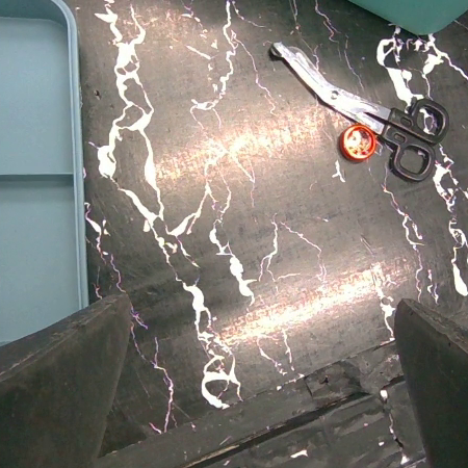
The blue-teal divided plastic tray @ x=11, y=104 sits 9.3 inches from the gripper's fingertips.
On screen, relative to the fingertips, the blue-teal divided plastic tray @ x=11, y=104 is higher.
